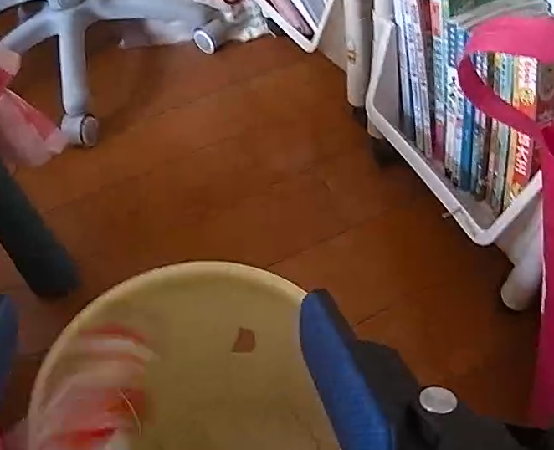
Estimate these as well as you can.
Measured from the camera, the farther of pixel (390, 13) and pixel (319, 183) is pixel (319, 183).
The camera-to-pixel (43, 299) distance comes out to 25 inches.
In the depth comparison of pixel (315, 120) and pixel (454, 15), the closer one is pixel (454, 15).
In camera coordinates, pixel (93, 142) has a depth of 33 inches.
